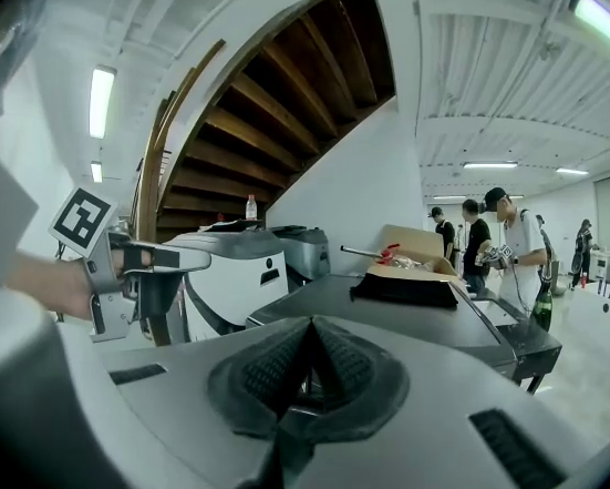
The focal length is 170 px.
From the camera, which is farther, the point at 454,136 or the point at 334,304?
the point at 454,136

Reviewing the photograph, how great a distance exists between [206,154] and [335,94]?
1.164m

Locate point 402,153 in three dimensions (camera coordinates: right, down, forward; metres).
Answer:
(0.970, -0.905, 1.375)

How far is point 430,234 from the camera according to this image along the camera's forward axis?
128.2 cm

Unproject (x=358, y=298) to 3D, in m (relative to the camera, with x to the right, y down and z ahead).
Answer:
(0.170, 0.178, 0.516)

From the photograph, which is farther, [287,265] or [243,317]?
[287,265]

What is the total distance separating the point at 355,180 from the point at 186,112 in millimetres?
1660

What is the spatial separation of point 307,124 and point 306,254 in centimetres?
119.0

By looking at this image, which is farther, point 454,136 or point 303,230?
point 454,136

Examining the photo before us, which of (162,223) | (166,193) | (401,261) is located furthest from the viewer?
(162,223)

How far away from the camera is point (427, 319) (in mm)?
331

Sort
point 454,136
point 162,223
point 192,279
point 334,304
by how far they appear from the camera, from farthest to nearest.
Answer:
point 454,136 > point 162,223 > point 192,279 > point 334,304

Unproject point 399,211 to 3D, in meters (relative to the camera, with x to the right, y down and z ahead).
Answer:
(0.926, -0.322, 1.479)

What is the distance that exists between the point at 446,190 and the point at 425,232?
13.916ft

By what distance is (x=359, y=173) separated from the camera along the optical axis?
154.5 cm

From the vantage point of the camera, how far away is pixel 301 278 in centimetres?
131.3

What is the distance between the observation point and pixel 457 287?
0.475 m

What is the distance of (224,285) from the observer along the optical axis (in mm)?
644

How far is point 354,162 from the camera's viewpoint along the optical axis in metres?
1.545

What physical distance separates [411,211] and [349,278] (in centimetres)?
125.6

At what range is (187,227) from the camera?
1.522 meters

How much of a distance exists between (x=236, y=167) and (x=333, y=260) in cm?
129.7

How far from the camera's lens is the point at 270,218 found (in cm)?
205.7
